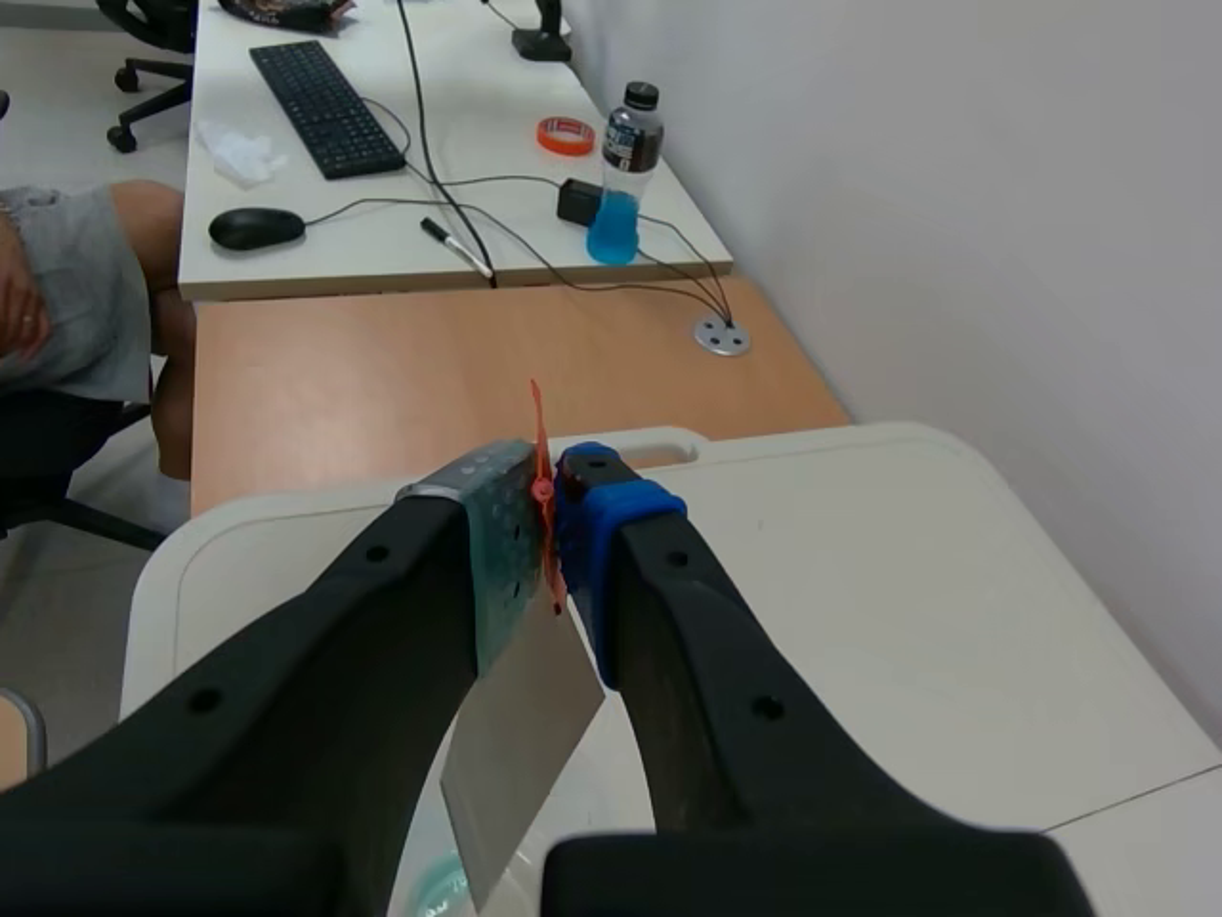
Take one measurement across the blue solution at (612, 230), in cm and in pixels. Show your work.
True span: about 9.2 cm
Edges: (612, 191), (612, 264)
Apparent span = 264 - 191 = 73 px
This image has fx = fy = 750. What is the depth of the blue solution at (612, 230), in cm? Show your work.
Depth = focal length * true span / apparent span = 750 * 9.2 / 73 = 94.5 cm
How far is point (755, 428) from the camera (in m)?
0.841
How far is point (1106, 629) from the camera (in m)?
0.459
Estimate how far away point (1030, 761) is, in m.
0.392
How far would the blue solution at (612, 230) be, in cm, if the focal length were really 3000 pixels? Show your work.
Depth = focal length * true span / apparent span = 3000 * 9.2 / 73 = 378.1 cm
